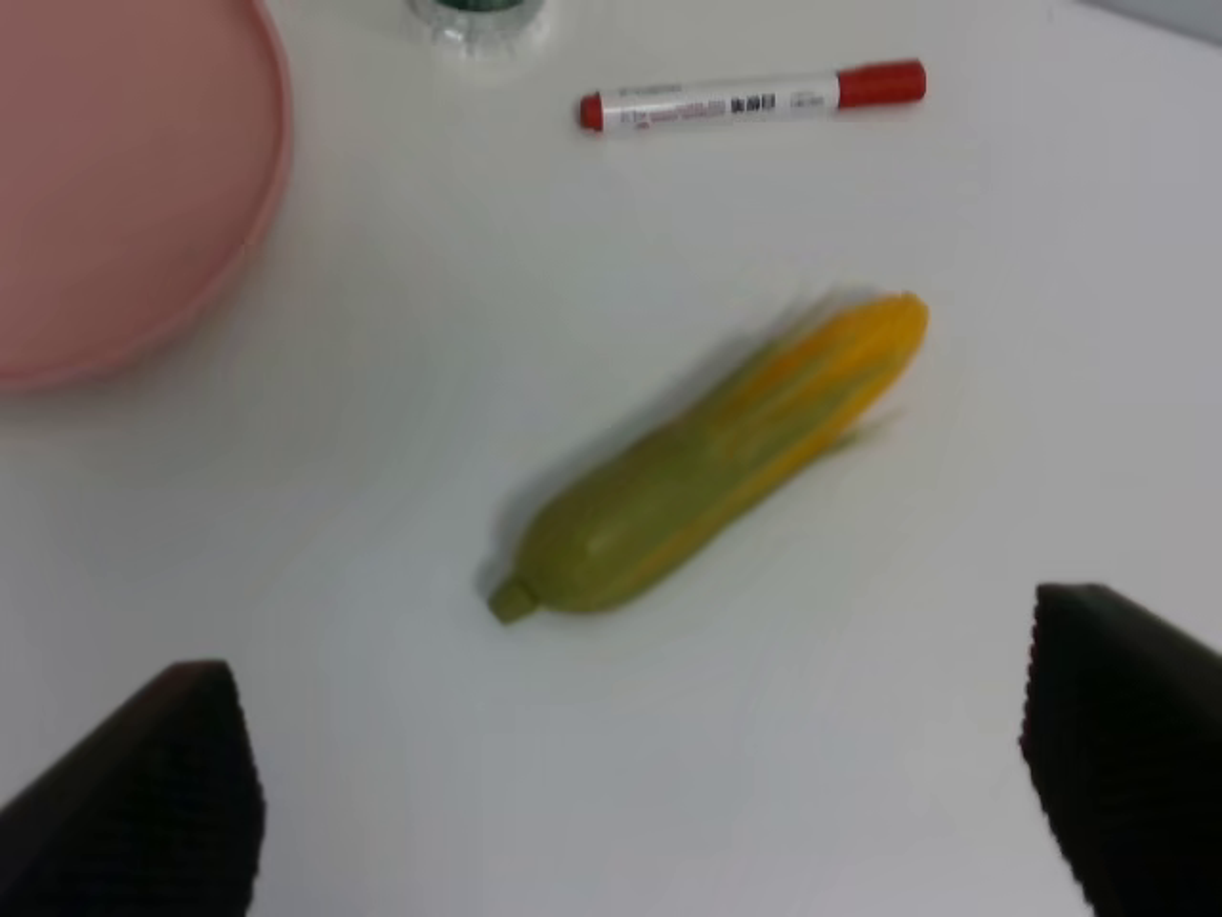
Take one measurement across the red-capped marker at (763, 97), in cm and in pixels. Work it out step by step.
Physical size ≈ 15.1 cm
Edges: (579, 116), (924, 81)
Size in pixels = √((924 - 579)² + (116 - 81)²) = 347 px
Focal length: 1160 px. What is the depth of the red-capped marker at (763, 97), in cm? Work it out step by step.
Distance = focal length × physical size / size in pixels = 1160 × 15.1 / 347 = 50.5 cm
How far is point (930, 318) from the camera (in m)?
0.492
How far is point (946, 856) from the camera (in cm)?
42.5
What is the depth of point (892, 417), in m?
0.477
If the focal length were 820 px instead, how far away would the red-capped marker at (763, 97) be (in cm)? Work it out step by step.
Distance = focal length × physical size / size in pixels = 820 × 15.1 / 347 = 35.7 cm
